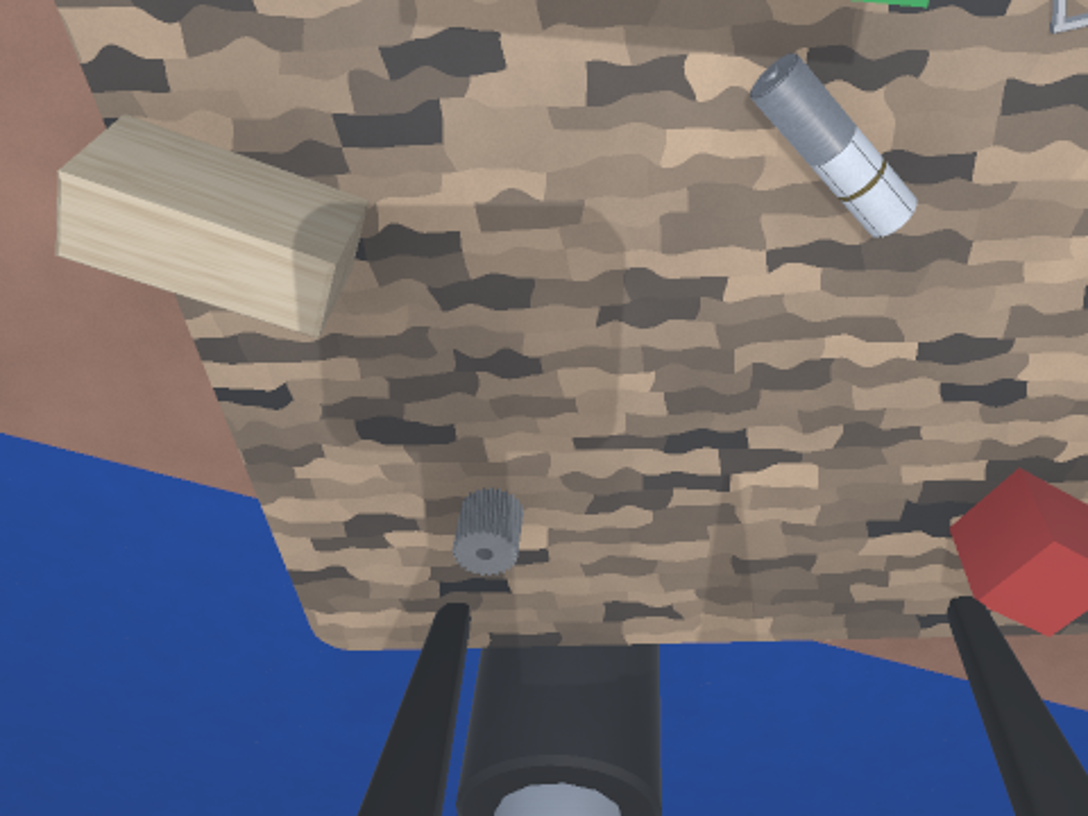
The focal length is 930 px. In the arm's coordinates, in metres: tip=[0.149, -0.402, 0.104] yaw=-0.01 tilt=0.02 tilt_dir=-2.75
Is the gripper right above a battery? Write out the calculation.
Battery: at (833, 146)
Spot straight below the gripper: (675, 123)
Error right in the image ≈ 0.037 m
Error up in the image ≈ -0.001 m
Image right, in the arm's axes = (cos(yaw), sin(yaw)) = (cos(-0.01), sin(-0.01)) = (1.000, -0.010)
Image up, in the arm's axes = (-sin(yaw), cos(yaw)) = (0.010, 1.000)
Move = error right × image right + error up × image up = 0.037 × (1.000, -0.010) + (-0.001) × (0.010, 1.000) = (0.037, -0.001) m
Target = tip + move = (0.149, -0.402) + (0.037, -0.001) = (0.186, -0.403) m
Distance to move = √(0.037² + (-0.001)²) = 0.037 m
Lined up (within 0.02 m)? 0.037 ≥ 0.02, so no
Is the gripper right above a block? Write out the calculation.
Block: at (207, 225)
Spot straight below the gripper: (675, 123)
Error right in the image ≈ -0.108 m
Error up in the image ≈ -0.011 m
Image right, in the arm's axes = (cos(yaw), sin(yaw)) = (cos(-0.01), sin(-0.01)) = (1.000, -0.010)
Image up, in the arm's axes = (-sin(yaw), cos(yaw)) = (0.010, 1.000)
Move = error right × image right + error up × image up = -0.108 × (1.000, -0.010) + (-0.011) × (0.010, 1.000) = (-0.108, -0.010) m
Target = tip + move = (0.149, -0.402) + (-0.108, -0.010) = (0.041, -0.412) m
Distance to move = √((-0.108)² + (-0.010)²) = 0.108 m
Lined up (within 0.02 m)? 0.108 ≥ 0.02, so no
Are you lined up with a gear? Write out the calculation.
Gear: at (488, 531)
Spot straight below the gripper: (675, 123)
Error right in the image ≈ -0.057 m
Error up in the image ≈ -0.127 m
Image right, in the arm's axes = (cos(yaw), sin(yaw)) = (cos(-0.01), sin(-0.01)) = (1.000, -0.010)
Image up, in the arm's axes = (-sin(yaw), cos(yaw)) = (0.010, 1.000)
Move = error right × image right + error up × image up = -0.057 × (1.000, -0.010) + (-0.127) × (0.010, 1.000) = (-0.058, -0.126) m
Target = tip + move = (0.149, -0.402) + (-0.058, -0.126) = (0.091, -0.528) m
Distance to move = √((-0.058)² + (-0.126)²) = 0.139 m
Lined up (within 0.02 m)? 0.139 ≥ 0.02, so no
